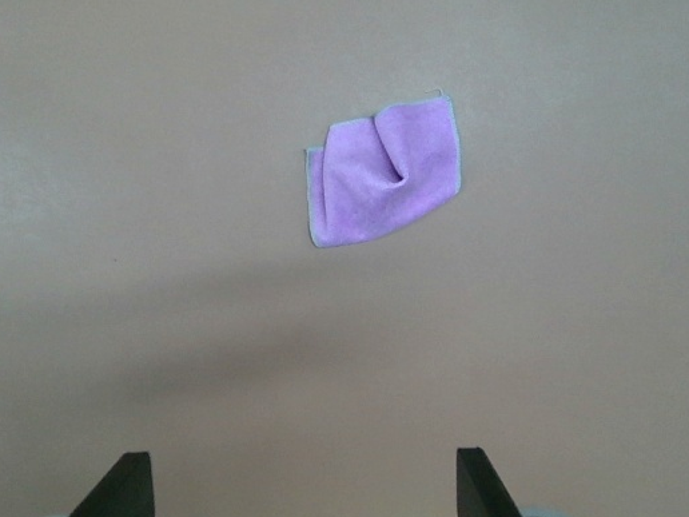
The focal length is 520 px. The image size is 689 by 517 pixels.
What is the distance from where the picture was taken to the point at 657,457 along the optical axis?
0.657m

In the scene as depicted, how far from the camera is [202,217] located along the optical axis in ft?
1.991

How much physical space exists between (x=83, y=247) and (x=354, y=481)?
0.445 m

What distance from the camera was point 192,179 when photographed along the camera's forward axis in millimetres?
600

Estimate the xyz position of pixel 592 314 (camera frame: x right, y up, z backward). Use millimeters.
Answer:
(301, -68, -627)

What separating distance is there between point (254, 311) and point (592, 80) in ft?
1.547

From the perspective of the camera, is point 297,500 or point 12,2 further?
point 297,500

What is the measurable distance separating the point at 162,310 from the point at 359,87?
352 millimetres

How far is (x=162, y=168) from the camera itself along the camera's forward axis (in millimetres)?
598

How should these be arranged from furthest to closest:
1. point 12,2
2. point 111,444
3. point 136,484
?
point 111,444
point 12,2
point 136,484

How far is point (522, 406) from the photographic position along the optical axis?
645 millimetres

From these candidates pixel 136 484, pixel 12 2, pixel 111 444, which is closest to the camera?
pixel 136 484

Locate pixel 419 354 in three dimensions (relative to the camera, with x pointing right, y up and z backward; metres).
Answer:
(0.092, -0.118, -0.634)

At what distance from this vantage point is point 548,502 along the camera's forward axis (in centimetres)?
66.7

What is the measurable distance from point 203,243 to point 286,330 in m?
0.144

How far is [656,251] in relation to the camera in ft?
2.015

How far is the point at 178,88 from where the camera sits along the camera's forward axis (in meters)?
0.584

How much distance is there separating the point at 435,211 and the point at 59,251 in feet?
1.476

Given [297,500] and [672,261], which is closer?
[672,261]

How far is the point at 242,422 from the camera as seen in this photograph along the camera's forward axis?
0.647 m

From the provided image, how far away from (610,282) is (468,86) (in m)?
0.290

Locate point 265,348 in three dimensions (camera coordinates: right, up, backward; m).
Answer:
(-0.098, -0.110, -0.632)

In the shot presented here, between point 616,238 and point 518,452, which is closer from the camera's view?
point 616,238
